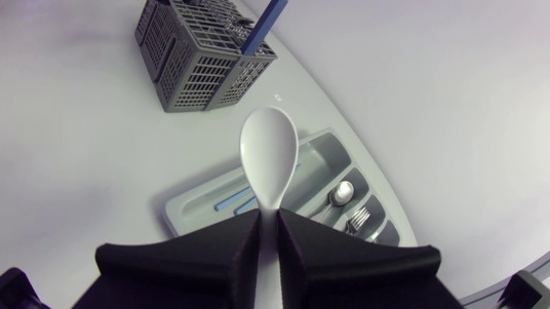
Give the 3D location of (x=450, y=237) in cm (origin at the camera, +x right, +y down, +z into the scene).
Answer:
(59.8, 28.3, 58.8)

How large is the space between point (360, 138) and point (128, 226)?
67.3 cm

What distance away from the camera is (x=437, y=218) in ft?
1.996

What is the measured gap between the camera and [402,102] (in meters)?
0.596

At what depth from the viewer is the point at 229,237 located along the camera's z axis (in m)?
0.064

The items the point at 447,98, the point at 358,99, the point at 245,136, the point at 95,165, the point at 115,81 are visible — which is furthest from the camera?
the point at 358,99

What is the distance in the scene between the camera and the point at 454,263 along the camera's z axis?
58.9cm

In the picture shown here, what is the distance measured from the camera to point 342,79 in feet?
2.255

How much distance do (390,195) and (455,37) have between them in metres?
0.507

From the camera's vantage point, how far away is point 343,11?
60.8cm

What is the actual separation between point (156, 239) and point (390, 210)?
577mm

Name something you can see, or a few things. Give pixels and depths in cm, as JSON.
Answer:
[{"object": "organizer", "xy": [184, 207], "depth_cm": 21.7}, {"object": "white spoon", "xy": [268, 164], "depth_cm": 10.3}]

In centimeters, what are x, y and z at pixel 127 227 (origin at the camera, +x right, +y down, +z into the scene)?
(-15.0, 7.5, 19.5)

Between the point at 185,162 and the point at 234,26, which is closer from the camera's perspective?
the point at 185,162

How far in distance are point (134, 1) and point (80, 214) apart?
498mm

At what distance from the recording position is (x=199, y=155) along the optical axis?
0.994ft

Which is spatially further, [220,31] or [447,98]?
[447,98]

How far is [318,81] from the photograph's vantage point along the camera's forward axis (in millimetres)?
734
